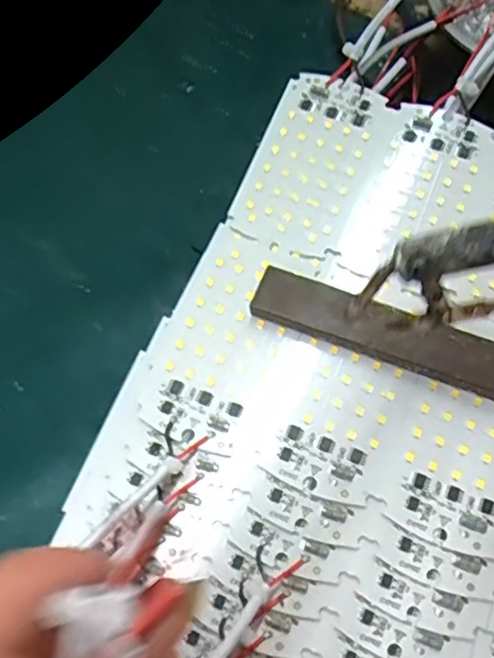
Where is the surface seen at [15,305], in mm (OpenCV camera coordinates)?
(-109, -11, 303)

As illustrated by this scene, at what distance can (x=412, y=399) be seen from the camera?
240 millimetres

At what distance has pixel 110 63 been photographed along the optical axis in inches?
14.44

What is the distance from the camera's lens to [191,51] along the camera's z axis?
37.5cm

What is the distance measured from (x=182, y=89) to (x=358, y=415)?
224mm

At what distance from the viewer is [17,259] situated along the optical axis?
313 mm

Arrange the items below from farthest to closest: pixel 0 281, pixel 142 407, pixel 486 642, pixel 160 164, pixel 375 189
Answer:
1. pixel 160 164
2. pixel 0 281
3. pixel 375 189
4. pixel 142 407
5. pixel 486 642

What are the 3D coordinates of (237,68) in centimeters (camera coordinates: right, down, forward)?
(-0.5, -15.2, 36.9)

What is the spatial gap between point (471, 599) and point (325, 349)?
10.5cm

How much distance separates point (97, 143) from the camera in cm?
34.4

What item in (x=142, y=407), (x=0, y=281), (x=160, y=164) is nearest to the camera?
(x=142, y=407)

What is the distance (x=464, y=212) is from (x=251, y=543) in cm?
16.3

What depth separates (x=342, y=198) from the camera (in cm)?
27.2

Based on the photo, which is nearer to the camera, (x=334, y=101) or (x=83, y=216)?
(x=334, y=101)

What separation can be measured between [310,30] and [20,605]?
0.358 meters

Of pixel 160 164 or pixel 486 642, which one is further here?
pixel 160 164

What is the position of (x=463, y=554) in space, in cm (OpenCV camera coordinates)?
(7.8, 8.1, 21.9)

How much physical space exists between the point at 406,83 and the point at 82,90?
0.593 ft

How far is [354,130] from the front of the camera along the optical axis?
282mm

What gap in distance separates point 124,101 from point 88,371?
0.164 meters

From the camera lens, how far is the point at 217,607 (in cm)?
22.6

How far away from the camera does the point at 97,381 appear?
282 mm
